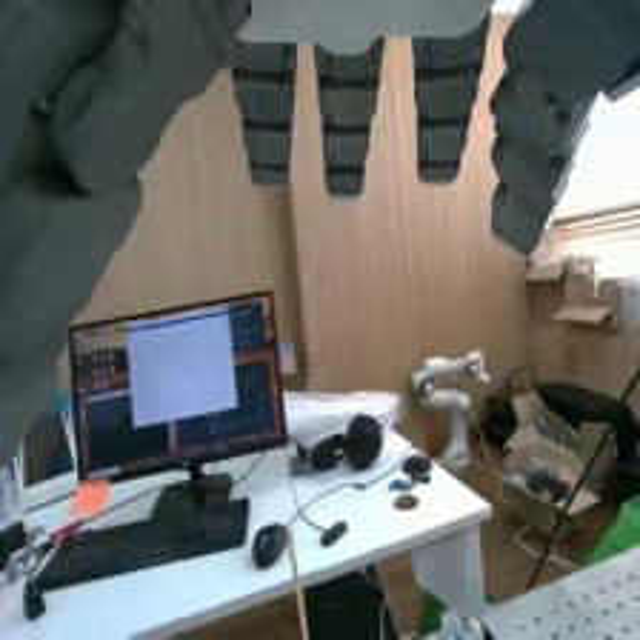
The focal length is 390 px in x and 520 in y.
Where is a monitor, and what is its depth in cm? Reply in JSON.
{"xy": [178, 387], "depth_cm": 103.7}
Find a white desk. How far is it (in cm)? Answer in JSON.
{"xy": [384, 521], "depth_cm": 83.9}
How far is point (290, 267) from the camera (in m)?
2.83
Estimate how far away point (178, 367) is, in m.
1.04
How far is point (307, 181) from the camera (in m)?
2.64
